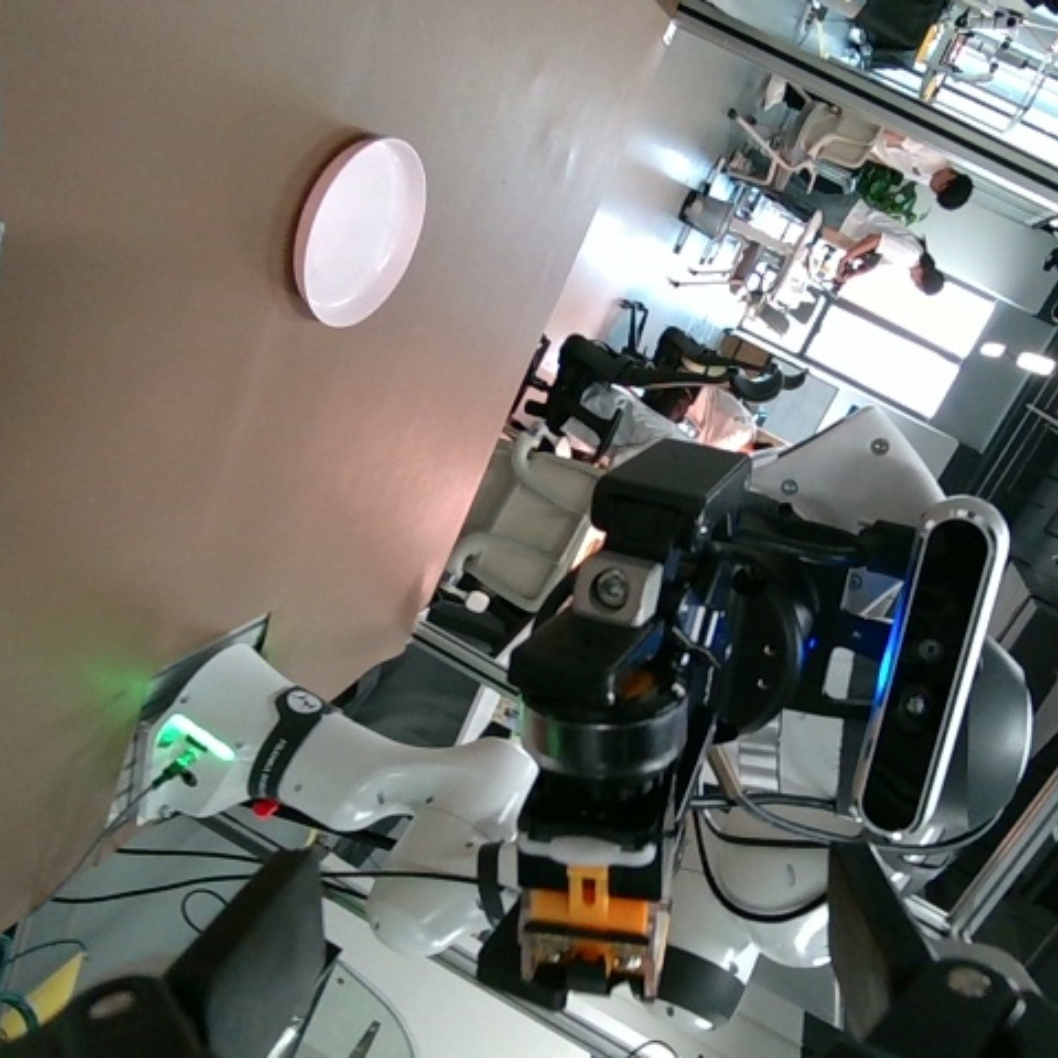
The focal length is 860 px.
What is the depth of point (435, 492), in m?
1.395
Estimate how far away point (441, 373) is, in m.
1.176
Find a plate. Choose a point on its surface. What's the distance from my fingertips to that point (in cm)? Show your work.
Where the fingertips would meet: pixel (581, 861), depth ≈ 16.4 cm
Plate: pixel (360, 219), depth ≈ 79.5 cm
Ahead = object depth - fingertip depth = 79.5 - 16.4 = 63.1 cm
Right of the fingertips ≈ -24.7 cm
Down from the fingertips ≈ -36.1 cm
Total distance = sqrt(ahead^2 + right^2 + down^2) = sqrt(63.1^2 + (-24.7)^2 + (-36.1)^2) = 76.8 cm
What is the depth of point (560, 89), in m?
1.080
